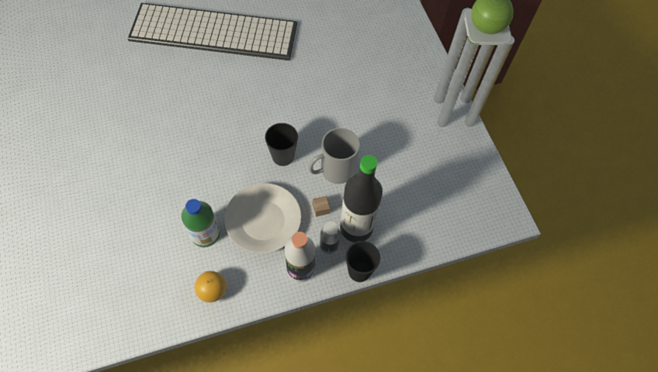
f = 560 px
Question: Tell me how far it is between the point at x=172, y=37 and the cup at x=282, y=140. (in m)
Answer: 0.44 meters

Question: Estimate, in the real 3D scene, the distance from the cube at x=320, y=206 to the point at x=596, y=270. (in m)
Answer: 1.48 meters

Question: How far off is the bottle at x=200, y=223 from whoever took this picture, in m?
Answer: 1.15 meters

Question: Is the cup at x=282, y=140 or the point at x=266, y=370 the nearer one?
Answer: The cup at x=282, y=140

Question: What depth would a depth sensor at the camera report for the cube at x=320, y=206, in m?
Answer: 1.27 meters

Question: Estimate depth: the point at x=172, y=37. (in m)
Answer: 1.49 meters

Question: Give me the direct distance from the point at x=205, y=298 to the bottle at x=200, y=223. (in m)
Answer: 0.15 meters

